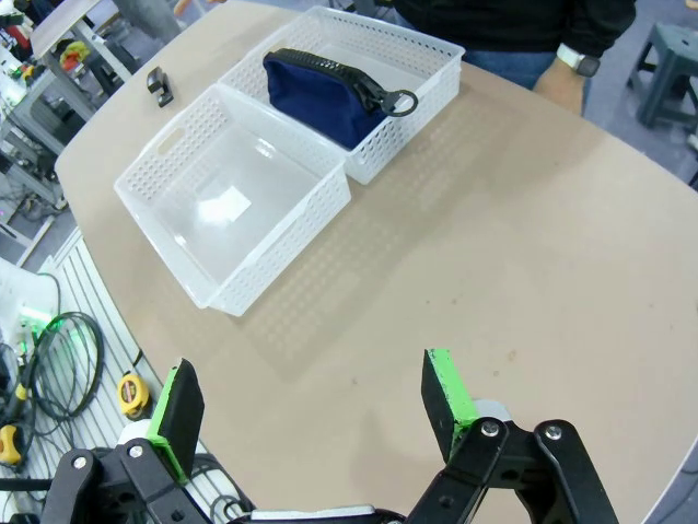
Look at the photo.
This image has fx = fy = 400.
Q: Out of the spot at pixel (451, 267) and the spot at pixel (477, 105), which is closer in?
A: the spot at pixel (451, 267)
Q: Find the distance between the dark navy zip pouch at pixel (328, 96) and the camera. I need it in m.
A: 0.48 meters
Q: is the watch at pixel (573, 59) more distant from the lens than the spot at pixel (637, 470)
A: yes
